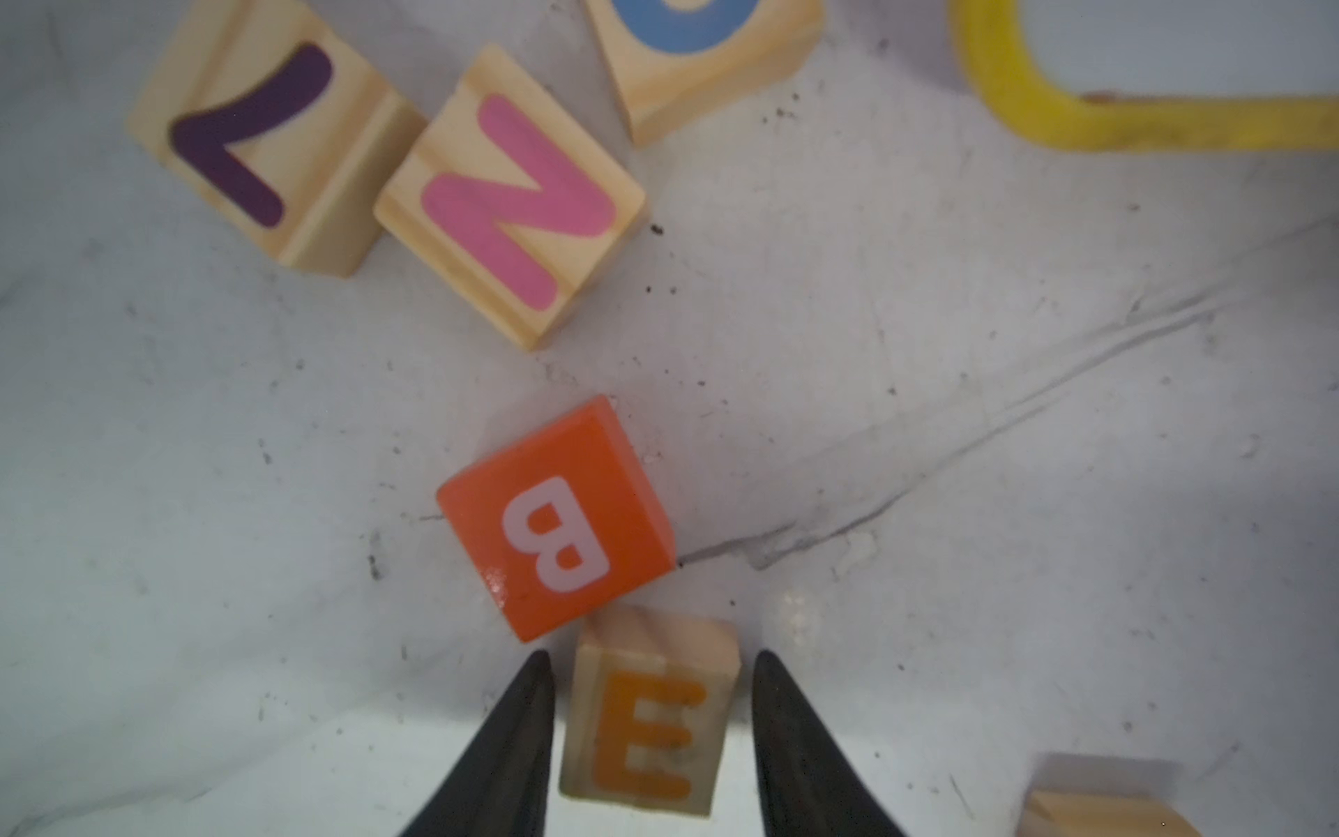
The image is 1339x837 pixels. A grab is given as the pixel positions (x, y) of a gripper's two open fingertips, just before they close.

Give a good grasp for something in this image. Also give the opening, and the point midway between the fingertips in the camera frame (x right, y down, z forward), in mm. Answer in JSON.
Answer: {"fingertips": [[447, 568], [699, 439]], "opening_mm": 54, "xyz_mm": [-17, 16, 88]}

